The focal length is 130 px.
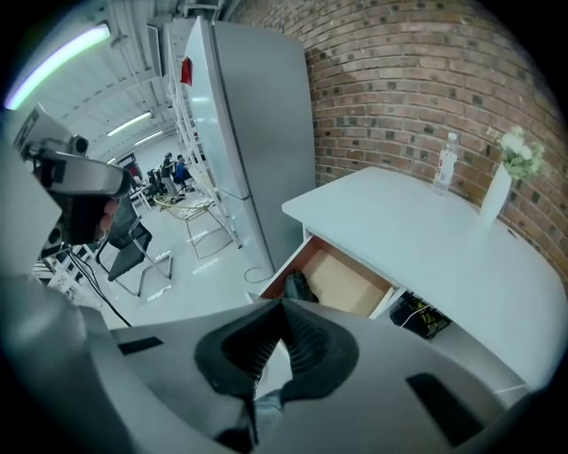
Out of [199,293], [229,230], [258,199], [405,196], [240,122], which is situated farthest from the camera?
[229,230]

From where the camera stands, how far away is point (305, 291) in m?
0.384

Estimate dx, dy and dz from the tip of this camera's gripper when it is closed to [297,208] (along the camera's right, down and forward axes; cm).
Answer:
(4.4, -11.0, 24.5)

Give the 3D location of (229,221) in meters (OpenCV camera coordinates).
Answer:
(-0.487, -0.082, 1.148)

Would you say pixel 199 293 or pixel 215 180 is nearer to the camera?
pixel 215 180

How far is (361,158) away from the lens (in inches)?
24.16

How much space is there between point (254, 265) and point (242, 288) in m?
0.227

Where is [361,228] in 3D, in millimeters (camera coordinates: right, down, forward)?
(168, -4, 265)

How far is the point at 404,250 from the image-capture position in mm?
202

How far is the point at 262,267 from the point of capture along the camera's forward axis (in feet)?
3.361

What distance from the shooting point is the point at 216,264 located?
118.9cm

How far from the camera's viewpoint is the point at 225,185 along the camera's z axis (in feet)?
2.235

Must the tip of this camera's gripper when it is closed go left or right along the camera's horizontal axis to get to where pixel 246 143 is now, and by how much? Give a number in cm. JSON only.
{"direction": "left", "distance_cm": 14.8}

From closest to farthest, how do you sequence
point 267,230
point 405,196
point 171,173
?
1. point 405,196
2. point 267,230
3. point 171,173

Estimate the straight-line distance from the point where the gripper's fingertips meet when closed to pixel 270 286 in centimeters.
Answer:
34.8

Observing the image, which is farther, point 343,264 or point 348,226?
point 343,264

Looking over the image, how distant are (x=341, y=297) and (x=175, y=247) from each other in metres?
1.932

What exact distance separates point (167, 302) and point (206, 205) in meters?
0.970

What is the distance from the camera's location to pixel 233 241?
141.8 centimetres

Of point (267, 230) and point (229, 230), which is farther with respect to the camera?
point (229, 230)

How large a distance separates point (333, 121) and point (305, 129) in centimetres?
16.7

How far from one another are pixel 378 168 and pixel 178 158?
4.805 meters

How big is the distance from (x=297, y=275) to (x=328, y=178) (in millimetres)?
715

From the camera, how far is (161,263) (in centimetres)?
125.7

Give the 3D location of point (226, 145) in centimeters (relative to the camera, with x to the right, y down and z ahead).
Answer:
(-22.0, -32.7, 44.4)

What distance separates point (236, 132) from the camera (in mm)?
441

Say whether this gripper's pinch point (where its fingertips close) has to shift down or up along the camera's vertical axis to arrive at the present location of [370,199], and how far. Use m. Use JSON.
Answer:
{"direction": "up", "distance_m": 0.146}
